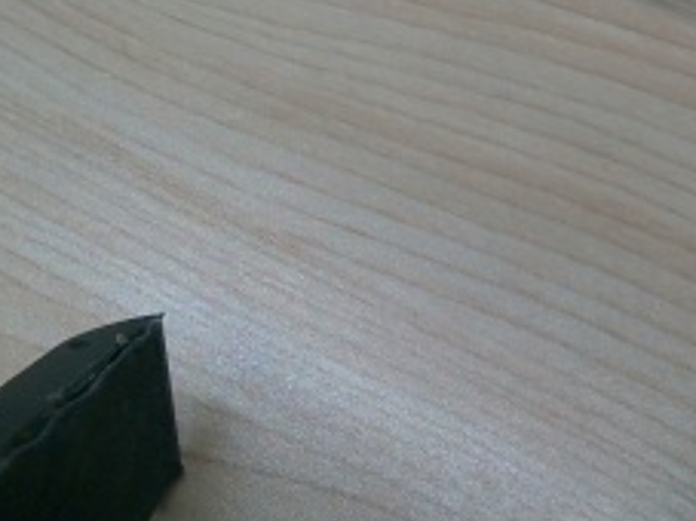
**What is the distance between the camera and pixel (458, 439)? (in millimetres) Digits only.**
95

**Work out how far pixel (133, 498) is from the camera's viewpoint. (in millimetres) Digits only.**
77

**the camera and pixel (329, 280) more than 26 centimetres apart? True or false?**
False.

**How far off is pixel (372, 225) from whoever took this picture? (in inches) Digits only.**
4.5

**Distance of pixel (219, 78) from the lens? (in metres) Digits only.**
0.136

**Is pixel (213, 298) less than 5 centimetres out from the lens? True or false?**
False.

